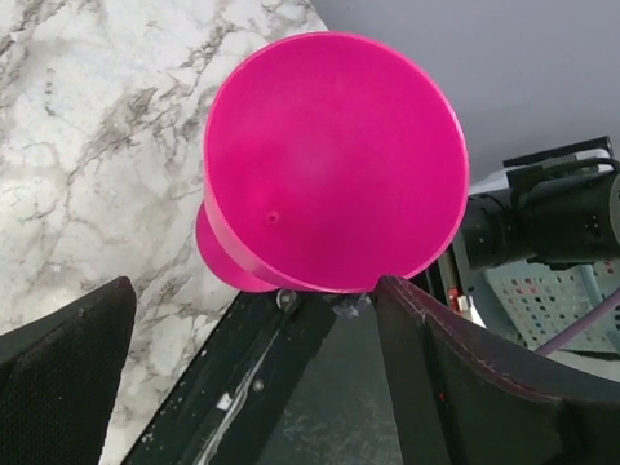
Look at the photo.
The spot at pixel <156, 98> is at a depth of 487 mm.
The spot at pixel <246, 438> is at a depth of 509 mm.
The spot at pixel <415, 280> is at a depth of 325 mm.
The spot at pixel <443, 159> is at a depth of 172 mm.
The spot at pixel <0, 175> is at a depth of 377 mm.
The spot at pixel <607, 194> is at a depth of 303 mm.
